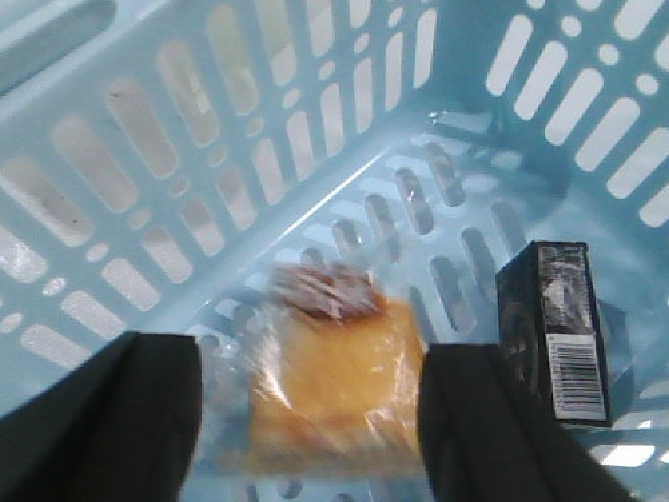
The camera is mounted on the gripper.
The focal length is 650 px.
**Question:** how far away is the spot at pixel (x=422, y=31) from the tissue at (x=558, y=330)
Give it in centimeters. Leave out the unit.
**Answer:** 15.0

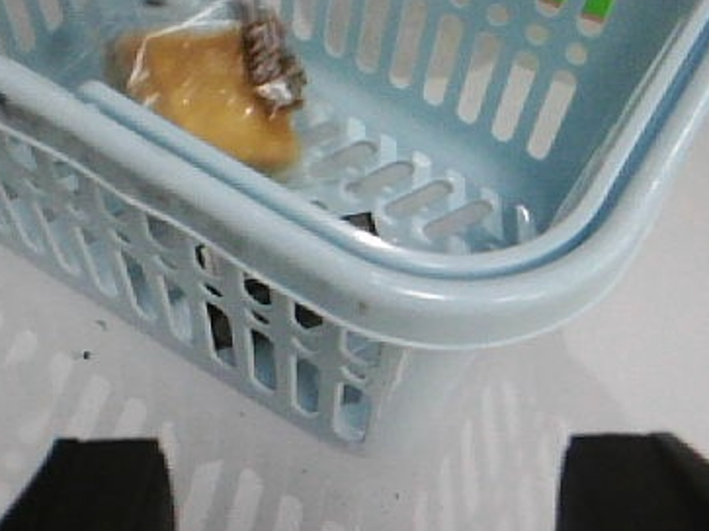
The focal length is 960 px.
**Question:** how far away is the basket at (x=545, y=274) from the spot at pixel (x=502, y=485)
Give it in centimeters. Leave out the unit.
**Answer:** 19.0

